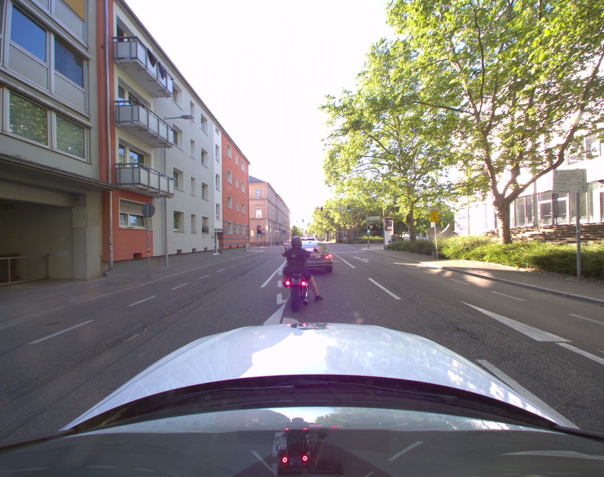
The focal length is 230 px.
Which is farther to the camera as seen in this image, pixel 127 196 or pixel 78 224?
pixel 127 196

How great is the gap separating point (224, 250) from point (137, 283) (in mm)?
14394

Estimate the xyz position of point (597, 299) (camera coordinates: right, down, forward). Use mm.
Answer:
(6844, 1436, 5313)

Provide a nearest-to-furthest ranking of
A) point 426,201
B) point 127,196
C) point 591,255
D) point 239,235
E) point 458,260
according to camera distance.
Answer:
point 591,255, point 127,196, point 458,260, point 426,201, point 239,235

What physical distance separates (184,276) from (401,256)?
48.3 ft

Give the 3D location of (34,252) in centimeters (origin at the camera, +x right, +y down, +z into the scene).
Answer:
(-1090, 59, 906)

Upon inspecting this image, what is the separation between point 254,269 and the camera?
12051 millimetres

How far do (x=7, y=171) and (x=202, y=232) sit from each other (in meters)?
11.6

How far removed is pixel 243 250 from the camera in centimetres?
2937

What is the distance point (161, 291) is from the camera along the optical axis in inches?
283

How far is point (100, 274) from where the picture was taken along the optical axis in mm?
9372

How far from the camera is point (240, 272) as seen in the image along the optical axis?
11218 mm

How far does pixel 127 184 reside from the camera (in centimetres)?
992

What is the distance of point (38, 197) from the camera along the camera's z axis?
776 centimetres

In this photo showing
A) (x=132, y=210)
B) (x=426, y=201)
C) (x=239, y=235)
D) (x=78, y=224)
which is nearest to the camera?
(x=78, y=224)

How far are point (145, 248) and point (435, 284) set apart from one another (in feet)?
43.8

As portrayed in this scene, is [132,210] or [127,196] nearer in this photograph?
[127,196]

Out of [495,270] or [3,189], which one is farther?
[495,270]

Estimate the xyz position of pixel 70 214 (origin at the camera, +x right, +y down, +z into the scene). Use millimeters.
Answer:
(-9436, -886, 9050)

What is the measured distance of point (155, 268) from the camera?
12.1 m

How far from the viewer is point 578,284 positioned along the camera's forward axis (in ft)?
21.6

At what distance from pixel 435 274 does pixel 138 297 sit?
35.1 ft

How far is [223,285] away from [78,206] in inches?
265
